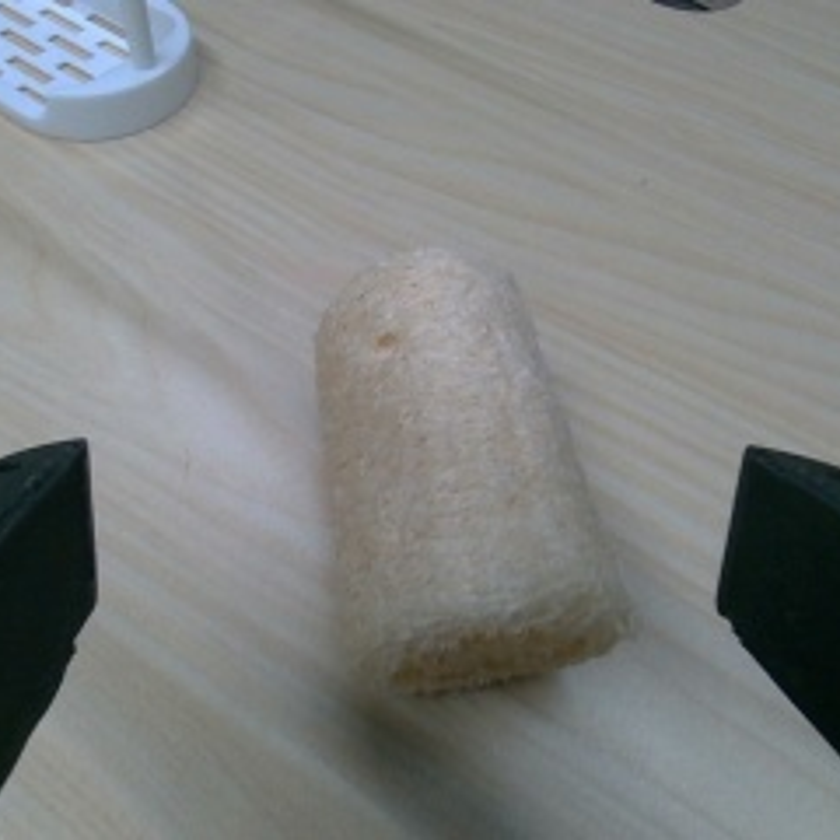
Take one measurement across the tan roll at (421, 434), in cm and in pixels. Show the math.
Physical size ≈ 8.3 cm
Edges: (367, 272), (503, 680)
Size in the image = √((503 - 367)² + (680 - 272)²) = 430 px
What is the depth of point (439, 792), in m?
0.144
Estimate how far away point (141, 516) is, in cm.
17.3
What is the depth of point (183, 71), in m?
0.248
